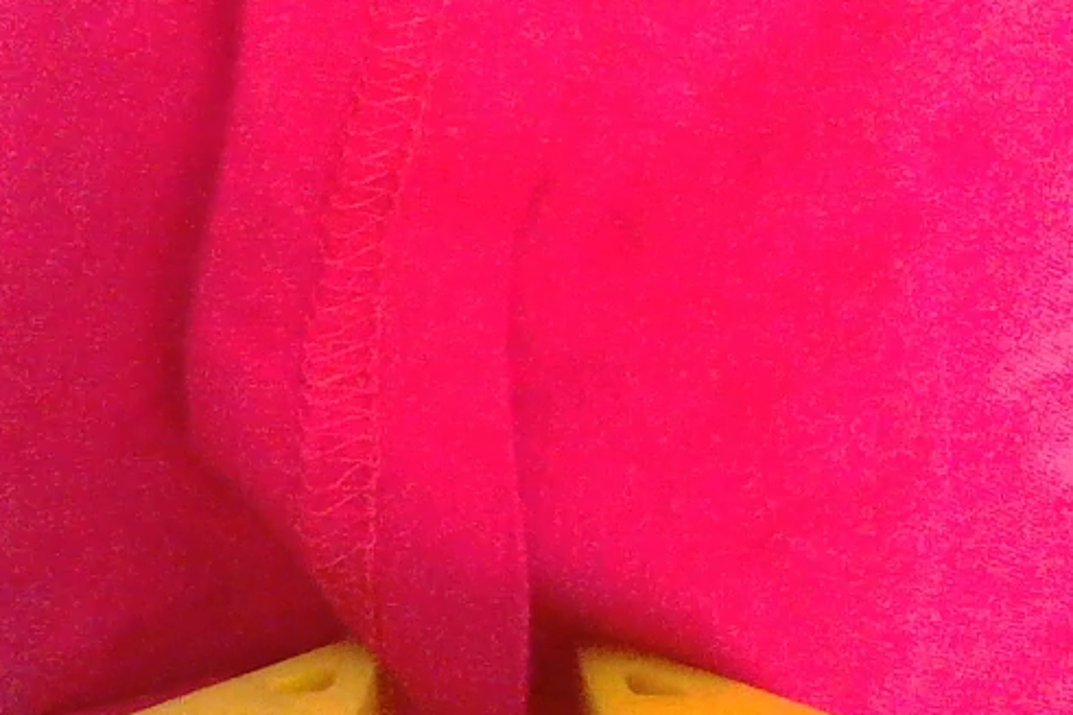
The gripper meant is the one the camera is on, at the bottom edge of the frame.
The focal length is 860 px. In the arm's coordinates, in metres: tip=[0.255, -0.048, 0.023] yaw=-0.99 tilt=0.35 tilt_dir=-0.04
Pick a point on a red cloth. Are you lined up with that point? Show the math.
Red cloth: at (473, 254)
Spot straight below the gripper: (479, 687)
Offset right in the image ≈ -0.001 m
Offset up in the image ≈ 0.046 m
Image right, in the arm's axes = (cos(yaw), sin(yaw)) = (cos(-0.99), sin(-0.99)) = (0.549, -0.836)
Image up, in the arm's axes = (-sin(yaw), cos(yaw)) = (0.836, 0.549)
Move = offset right * image right + offset up * image up = -0.001 * (0.549, -0.836) + 0.046 * (0.836, 0.549) = (0.038, 0.026) m
Goal = tip + move = (0.255, -0.048) + (0.038, 0.026) = (0.293, -0.022) m
Distance to move = sqrt(0.038^2 + 0.026^2) = 0.046 m
Lined up (within 0.02 m)? 0.046 >= 0.02, so no
